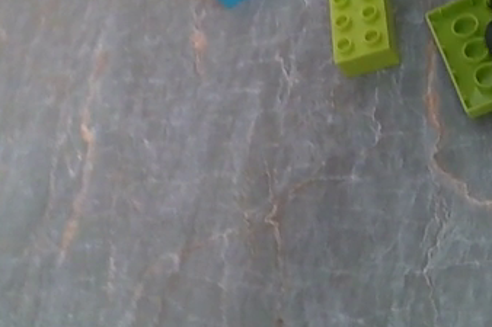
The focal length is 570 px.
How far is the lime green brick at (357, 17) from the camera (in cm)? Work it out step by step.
Real size ≈ 3.4 cm
Endpoints: (330, 21), (392, 13)
Size in pixels = √((392 - 330)² + (21 - 13)²) = 63 px
Depth = focal length × real size / size in pixels = 570 × 3.4 / 63 = 30.8 cm
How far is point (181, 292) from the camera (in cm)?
33.7
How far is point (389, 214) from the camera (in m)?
0.288
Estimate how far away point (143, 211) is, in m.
0.378
